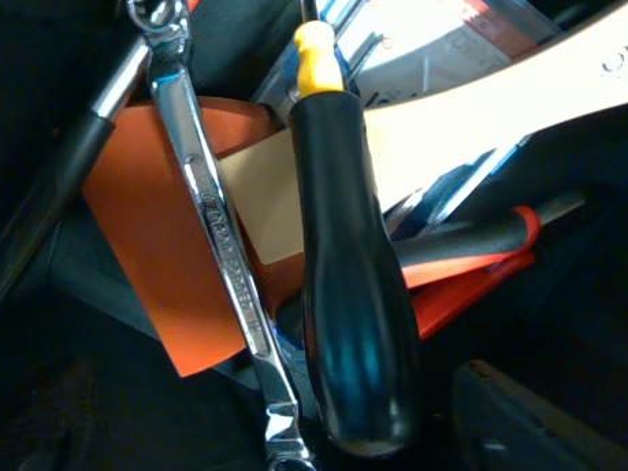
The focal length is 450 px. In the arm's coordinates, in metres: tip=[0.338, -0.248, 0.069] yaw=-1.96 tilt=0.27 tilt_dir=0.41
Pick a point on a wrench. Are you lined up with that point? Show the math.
Wrench: pixel (164, 25)
Where the gripper would land: (301, 298)
Gap right in the image: about -0.041 m
Gap up in the image: about 0.079 m
Image right, in the arm's axes = (cos(yaw), sin(yaw)) = (cos(-1.96), sin(-1.96)) = (-0.379, -0.925)
Image up, in the arm's axes = (-sin(yaw), cos(yaw)) = (0.925, -0.379)
Move = gap right * image right + gap up * image up = -0.041 * (-0.379, -0.925) + 0.079 * (0.925, -0.379) = (0.089, 0.008) m
Goal = tip + move = (0.338, -0.248) + (0.089, 0.008) = (0.427, -0.240) m
Distance to move = sqrt(0.089^2 + 0.008^2) = 0.089 m
Lined up (within 0.02 m)? 0.089 >= 0.02, so no
